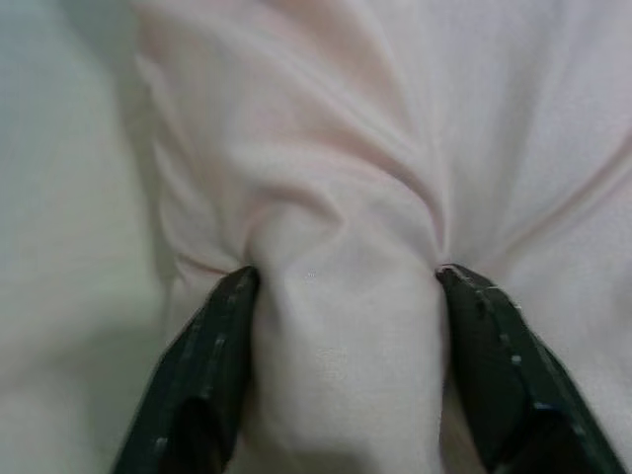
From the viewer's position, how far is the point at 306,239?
8.8 centimetres

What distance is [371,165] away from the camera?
0.097m

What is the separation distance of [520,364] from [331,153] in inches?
2.32

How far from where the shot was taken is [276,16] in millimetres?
100

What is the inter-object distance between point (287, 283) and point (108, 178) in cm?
18.8

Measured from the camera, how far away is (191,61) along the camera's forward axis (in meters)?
0.107

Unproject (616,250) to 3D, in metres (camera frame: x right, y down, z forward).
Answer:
(0.074, 0.004, 0.100)

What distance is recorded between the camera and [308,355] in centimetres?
7.8

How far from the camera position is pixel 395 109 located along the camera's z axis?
0.326 feet

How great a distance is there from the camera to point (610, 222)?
101 millimetres

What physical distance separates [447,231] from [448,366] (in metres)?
0.034

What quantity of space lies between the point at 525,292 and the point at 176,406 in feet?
0.277

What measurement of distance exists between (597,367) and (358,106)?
83mm

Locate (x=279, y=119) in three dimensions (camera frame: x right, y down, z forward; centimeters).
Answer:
(-0.9, -2.7, 9.6)

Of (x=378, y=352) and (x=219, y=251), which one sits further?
(x=219, y=251)

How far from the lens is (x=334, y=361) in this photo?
0.077 metres

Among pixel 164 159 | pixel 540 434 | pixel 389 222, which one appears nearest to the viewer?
pixel 540 434

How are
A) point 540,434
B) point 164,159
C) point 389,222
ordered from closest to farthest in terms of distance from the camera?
1. point 540,434
2. point 389,222
3. point 164,159

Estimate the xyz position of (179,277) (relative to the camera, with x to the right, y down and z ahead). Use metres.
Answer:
(-0.044, 0.014, 0.127)

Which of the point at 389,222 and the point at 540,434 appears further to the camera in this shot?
the point at 389,222

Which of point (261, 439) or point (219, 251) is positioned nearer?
point (261, 439)

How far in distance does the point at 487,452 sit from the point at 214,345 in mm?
53

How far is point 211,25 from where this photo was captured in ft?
0.330
